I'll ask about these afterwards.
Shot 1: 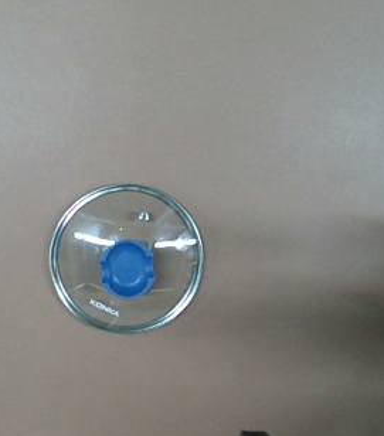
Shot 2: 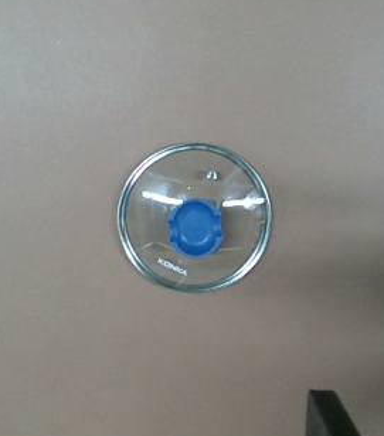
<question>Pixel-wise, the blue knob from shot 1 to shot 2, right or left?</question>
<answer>right</answer>
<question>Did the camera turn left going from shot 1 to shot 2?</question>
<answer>yes</answer>
